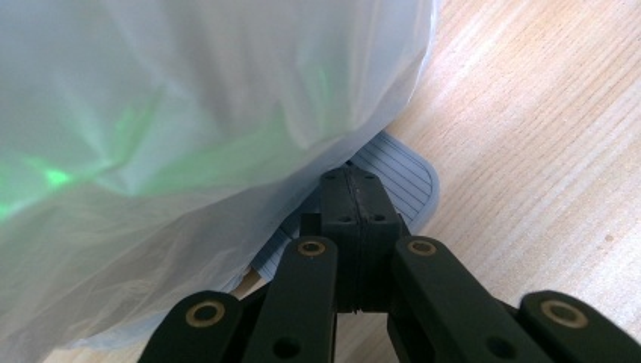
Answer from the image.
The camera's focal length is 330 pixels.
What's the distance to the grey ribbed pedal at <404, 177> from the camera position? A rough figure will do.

5 inches

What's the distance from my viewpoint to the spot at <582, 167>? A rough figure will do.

4 inches

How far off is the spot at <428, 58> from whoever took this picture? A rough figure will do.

5 inches

